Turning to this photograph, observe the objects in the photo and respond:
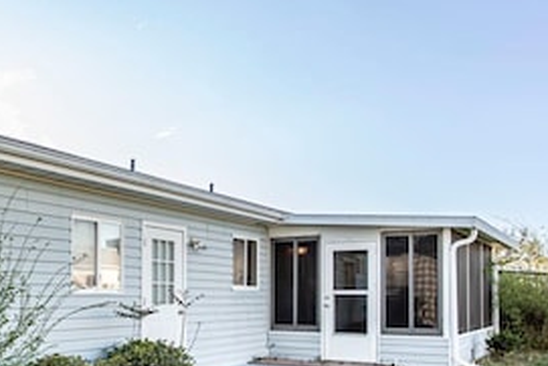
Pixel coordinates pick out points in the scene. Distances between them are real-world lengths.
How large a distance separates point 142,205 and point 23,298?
7.76ft

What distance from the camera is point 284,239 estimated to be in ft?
36.0

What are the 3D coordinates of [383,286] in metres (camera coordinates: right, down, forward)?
(1.78, 1.79, 10.27)

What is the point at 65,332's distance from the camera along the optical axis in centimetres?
656

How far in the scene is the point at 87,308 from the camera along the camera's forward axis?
6896mm

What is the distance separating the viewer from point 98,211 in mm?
7246

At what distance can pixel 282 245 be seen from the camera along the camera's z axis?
1099 cm

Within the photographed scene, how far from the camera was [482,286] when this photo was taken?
41.7ft

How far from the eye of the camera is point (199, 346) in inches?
352

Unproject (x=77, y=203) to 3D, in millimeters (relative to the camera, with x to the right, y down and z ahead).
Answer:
(-2386, 249, 6961)

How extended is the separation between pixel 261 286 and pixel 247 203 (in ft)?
6.18

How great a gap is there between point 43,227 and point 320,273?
550 centimetres

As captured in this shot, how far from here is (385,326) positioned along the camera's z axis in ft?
33.5

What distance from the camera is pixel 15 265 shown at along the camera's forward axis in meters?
5.97

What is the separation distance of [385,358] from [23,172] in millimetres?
6765

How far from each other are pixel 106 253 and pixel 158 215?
1.17 meters

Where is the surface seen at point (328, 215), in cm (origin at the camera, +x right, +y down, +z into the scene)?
(86, 60, 1032)
